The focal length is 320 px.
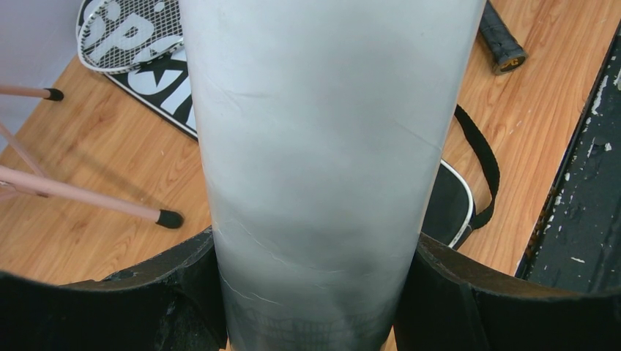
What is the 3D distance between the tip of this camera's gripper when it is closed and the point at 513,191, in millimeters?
223

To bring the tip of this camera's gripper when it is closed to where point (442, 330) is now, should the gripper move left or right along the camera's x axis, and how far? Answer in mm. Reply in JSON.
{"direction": "right", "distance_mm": 32}

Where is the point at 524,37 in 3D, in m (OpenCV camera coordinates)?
(0.217, -0.147, 0.326)

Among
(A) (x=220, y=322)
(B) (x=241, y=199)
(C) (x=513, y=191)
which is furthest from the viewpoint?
(C) (x=513, y=191)

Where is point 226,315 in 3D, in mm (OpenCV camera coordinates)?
(-29, 45, 103)

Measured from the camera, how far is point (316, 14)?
5.2cm

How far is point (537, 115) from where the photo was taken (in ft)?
0.977

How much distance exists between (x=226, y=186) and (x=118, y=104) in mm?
489

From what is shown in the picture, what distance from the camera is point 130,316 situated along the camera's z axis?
0.174 ft

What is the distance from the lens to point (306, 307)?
8.3cm

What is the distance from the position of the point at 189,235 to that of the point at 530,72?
40.0cm

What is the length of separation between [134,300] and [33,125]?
0.626 m

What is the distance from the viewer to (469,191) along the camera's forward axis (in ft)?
0.883

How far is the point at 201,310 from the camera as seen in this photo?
0.086 metres

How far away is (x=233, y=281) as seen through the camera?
8.9 cm

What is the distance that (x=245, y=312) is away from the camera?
0.092 meters

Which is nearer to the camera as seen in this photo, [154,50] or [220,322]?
[220,322]

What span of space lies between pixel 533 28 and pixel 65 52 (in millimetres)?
694

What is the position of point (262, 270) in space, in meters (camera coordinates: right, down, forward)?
(-0.014, 0.023, 0.080)

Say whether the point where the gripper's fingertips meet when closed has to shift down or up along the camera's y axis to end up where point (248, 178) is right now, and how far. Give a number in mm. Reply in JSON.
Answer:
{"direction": "up", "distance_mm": 18}

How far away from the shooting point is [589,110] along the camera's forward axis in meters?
0.288

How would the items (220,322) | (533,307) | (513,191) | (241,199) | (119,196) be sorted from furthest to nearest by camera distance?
(119,196) > (513,191) > (220,322) > (241,199) > (533,307)

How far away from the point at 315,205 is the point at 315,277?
0.021 meters

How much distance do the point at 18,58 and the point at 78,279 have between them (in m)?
0.376

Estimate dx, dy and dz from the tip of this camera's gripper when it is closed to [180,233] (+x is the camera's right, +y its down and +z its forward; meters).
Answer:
(-0.155, 0.046, 0.214)

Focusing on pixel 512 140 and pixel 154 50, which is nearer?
pixel 512 140

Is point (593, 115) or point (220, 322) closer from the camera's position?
point (220, 322)
